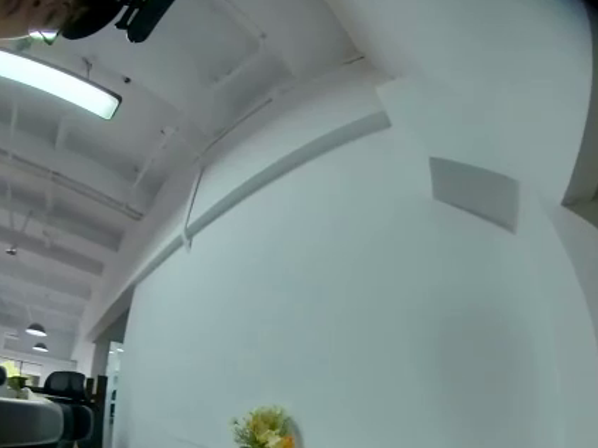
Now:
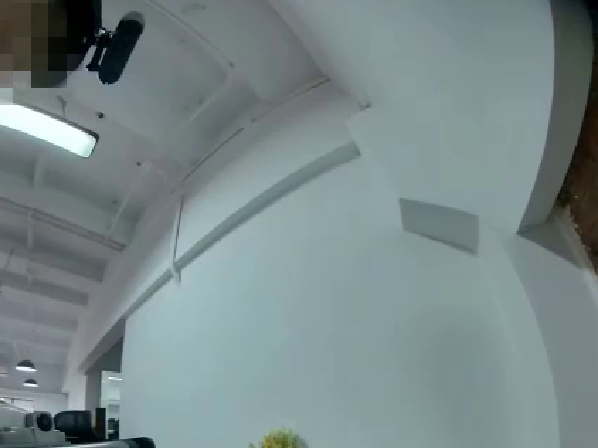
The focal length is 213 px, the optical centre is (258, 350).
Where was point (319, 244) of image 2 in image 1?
[338, 210]
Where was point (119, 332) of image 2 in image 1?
[128, 300]
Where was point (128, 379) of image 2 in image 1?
[130, 348]
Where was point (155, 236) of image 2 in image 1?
[172, 204]
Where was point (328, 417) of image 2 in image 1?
[327, 400]
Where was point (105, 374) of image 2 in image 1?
[113, 345]
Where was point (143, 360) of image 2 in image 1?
[145, 328]
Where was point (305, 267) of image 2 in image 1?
[320, 233]
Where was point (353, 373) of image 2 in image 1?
[363, 351]
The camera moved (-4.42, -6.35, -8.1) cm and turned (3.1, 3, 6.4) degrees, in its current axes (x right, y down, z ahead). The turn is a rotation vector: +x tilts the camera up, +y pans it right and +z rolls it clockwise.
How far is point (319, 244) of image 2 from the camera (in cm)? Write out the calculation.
In image 1: (338, 210)
Lens distortion: too large to triangulate
Depth ≈ 73.4 cm
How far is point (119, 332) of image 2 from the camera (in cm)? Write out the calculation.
In image 1: (128, 300)
Lens distortion: too large to triangulate
Depth ≈ 228.3 cm
